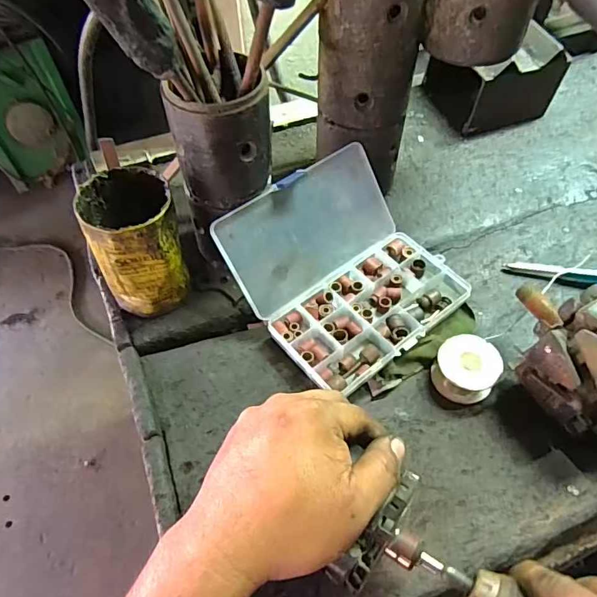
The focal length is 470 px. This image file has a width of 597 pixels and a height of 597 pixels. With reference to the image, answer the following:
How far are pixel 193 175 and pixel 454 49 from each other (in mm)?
244

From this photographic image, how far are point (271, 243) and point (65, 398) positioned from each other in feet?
3.832

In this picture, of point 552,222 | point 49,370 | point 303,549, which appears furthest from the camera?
point 49,370

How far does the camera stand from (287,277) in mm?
442

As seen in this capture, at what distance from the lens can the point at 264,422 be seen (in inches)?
11.05

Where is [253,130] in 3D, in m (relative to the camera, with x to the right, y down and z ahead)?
(-0.034, -0.127, 0.367)

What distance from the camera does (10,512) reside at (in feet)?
3.751

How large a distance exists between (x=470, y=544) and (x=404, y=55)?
401 mm

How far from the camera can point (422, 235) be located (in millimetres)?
511

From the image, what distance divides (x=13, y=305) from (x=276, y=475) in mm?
1645

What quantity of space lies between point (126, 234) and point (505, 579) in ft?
1.125

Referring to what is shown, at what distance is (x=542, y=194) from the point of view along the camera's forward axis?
542 millimetres

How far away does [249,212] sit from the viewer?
42.1cm

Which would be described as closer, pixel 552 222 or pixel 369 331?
pixel 369 331

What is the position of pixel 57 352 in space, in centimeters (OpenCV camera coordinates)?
(-76.1, 17.9, 146.3)

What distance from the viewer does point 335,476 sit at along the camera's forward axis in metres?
0.251

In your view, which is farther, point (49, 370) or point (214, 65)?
point (49, 370)

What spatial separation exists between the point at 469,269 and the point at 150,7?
36.2 centimetres

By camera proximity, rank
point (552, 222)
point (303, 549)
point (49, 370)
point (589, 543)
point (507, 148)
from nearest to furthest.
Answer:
point (303, 549), point (589, 543), point (552, 222), point (507, 148), point (49, 370)

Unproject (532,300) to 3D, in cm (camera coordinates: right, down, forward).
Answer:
(20.1, 0.4, 40.0)

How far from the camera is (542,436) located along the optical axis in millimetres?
385

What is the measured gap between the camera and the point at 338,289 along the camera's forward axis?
447 mm

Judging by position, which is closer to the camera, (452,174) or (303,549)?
(303,549)
